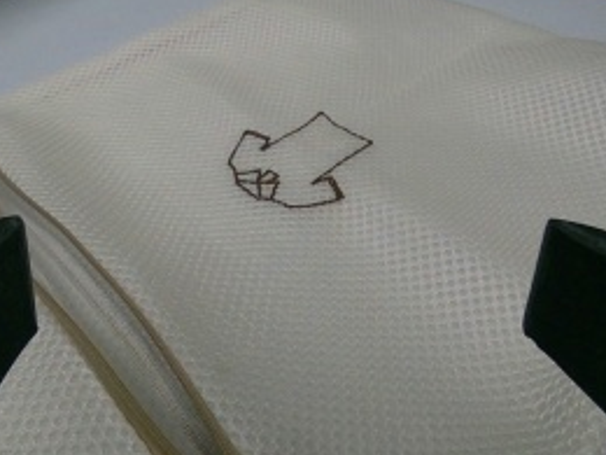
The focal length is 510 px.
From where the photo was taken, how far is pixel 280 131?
248mm

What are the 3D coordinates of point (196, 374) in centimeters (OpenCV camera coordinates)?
(-3.3, 4.6, 15.6)

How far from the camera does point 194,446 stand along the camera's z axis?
0.144m

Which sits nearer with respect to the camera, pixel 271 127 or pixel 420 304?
pixel 420 304

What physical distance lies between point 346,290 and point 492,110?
0.439ft

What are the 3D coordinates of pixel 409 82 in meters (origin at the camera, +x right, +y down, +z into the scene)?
(0.056, -0.078, 0.280)

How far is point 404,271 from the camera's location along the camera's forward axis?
0.636ft

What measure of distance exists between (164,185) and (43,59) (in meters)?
0.153

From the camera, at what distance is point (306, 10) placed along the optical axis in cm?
32.9

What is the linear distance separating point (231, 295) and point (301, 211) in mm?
50

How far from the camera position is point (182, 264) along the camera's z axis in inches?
7.45

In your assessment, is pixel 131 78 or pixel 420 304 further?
pixel 131 78

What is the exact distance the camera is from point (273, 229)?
205mm

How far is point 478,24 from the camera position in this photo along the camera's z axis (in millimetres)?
317

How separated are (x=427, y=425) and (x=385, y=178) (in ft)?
0.354

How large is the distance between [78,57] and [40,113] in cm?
6.6

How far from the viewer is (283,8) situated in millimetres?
331

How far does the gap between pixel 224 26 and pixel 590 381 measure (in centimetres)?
28.7

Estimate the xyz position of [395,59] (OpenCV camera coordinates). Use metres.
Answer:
(0.051, -0.095, 0.294)

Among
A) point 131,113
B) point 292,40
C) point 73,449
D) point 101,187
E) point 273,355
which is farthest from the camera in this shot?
point 292,40

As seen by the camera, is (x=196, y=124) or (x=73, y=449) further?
(x=196, y=124)

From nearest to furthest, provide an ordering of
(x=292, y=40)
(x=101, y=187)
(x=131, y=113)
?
(x=101, y=187), (x=131, y=113), (x=292, y=40)

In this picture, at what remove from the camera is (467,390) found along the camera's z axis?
0.536ft
